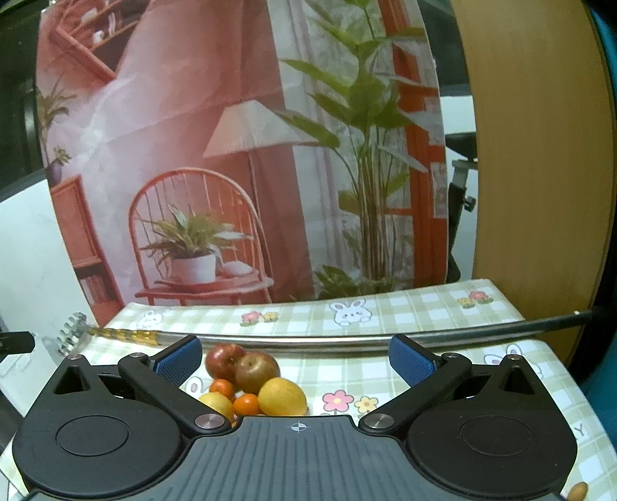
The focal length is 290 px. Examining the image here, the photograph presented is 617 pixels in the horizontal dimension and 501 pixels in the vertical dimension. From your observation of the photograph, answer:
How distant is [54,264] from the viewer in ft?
3.456

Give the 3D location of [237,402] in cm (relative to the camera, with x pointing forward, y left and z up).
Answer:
(34.4, 7.6, -16.9)

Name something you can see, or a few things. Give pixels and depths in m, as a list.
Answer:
- red apples (257, 372): 0.365 m
- yellow lemon (282, 397): 0.321 m
- wooden panel (532, 154): 0.356 m

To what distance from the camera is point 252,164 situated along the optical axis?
0.667 metres

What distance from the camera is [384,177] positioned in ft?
2.157

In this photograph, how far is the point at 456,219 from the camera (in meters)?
0.878

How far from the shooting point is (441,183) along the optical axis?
2.121 ft

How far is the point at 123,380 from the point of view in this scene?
0.078 m

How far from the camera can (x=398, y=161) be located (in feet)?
2.089

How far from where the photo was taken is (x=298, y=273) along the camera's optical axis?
31.21 inches

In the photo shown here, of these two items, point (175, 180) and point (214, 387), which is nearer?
point (214, 387)

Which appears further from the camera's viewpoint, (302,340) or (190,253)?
(190,253)

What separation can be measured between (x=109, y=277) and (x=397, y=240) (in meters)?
0.905

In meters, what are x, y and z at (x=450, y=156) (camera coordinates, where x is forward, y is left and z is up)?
(0.821, -0.516, 0.390)

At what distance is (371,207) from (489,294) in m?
0.353

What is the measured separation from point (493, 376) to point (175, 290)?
2.901 ft

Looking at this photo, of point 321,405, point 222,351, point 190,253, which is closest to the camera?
point 321,405

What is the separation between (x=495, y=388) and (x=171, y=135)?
790 millimetres
